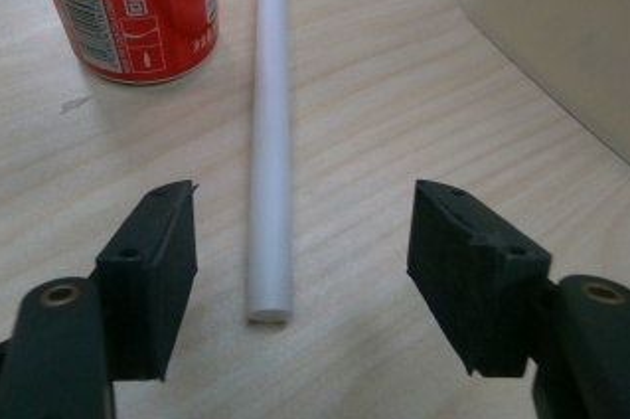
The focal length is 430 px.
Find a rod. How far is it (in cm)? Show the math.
Position in the image: (269, 135)
Edge pixels: (253, 134), (289, 134)
Apparent size = 289 - 253 = 36 px
Actual size ≈ 1.2 cm
Depth = focal length · actual size / apparent size = 430 · 1.2 / 36 = 14.3 cm
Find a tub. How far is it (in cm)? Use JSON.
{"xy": [605, 56], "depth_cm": 14.9}
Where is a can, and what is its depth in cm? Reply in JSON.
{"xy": [127, 6], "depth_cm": 12.5}
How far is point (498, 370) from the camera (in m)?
0.071
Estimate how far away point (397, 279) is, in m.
0.127
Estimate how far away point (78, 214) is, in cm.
13.0
